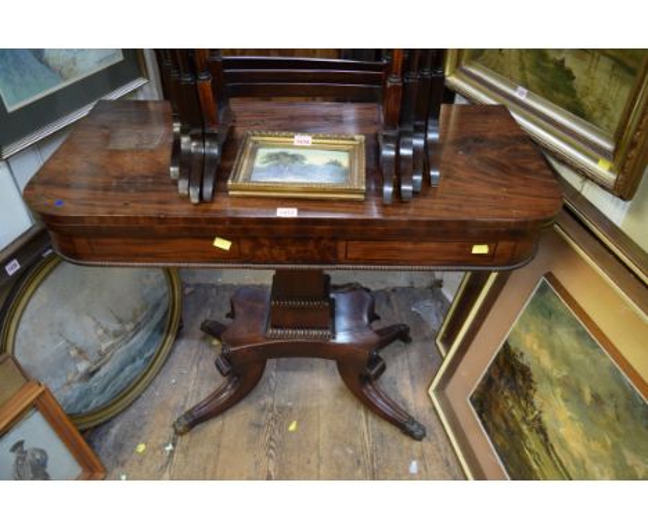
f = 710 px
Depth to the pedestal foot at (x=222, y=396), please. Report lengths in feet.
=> 5.5 feet
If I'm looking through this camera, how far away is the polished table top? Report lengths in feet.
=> 3.8 feet
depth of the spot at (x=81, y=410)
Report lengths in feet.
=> 5.3 feet
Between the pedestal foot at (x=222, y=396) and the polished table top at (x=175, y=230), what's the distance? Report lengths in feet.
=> 2.1 feet
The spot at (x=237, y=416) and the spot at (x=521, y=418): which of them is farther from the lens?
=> The spot at (x=237, y=416)
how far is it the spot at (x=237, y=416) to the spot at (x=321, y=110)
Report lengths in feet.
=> 2.5 feet
